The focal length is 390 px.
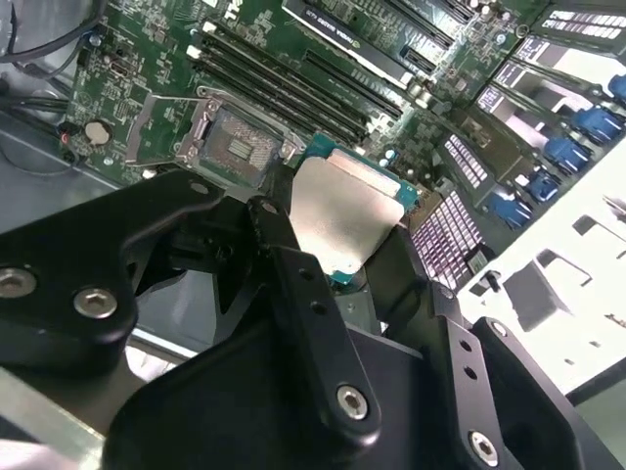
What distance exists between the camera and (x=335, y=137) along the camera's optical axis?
331mm

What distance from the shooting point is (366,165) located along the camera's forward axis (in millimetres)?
137

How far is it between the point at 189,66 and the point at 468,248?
248 mm

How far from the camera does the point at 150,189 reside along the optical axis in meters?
0.094

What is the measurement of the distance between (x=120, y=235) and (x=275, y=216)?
0.043m

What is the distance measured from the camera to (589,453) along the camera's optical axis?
7.9 cm

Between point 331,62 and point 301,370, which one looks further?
point 331,62

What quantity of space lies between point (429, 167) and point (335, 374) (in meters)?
0.308

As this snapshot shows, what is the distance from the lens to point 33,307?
0.180 feet

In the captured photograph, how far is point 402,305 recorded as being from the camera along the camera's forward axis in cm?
12.6

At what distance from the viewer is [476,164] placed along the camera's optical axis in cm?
25.9

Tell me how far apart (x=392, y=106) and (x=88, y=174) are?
278 millimetres

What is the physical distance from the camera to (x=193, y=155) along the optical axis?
1.120 feet

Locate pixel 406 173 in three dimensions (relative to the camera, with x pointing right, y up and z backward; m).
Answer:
(0.084, 0.053, -0.344)

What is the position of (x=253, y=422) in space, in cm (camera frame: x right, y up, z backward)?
(-0.9, -3.0, -6.0)

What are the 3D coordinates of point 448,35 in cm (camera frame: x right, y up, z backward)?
(10.1, 14.6, -28.3)

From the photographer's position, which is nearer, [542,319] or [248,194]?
[248,194]

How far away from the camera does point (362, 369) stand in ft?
0.224

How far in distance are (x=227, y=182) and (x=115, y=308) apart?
305mm

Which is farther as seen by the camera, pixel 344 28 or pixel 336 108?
pixel 336 108

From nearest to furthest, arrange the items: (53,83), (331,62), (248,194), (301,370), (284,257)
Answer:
1. (301,370)
2. (284,257)
3. (248,194)
4. (331,62)
5. (53,83)

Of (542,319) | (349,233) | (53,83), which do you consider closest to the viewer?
(349,233)

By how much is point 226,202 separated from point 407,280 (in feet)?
0.209
